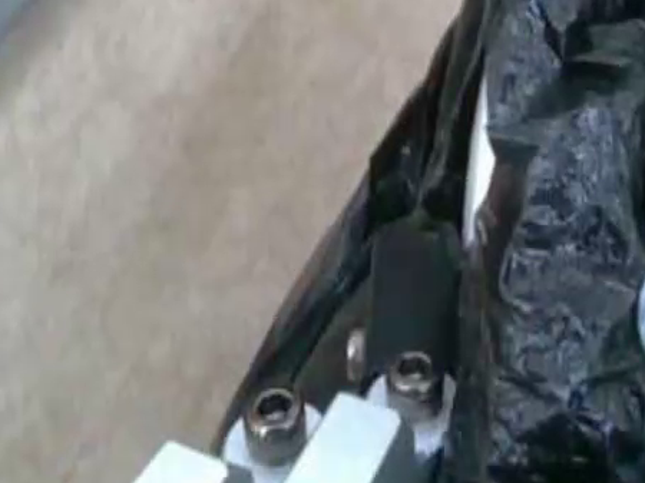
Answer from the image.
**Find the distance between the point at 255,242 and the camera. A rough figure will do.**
It's roughly 43 centimeters from the lens.

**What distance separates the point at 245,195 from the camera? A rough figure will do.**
Approximately 44 centimeters.

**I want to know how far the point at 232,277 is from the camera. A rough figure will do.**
The point at 232,277 sits about 42 centimeters away.

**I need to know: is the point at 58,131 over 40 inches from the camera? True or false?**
false

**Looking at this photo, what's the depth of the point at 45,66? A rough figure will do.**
Around 46 centimeters.

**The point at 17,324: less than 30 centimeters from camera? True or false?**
false

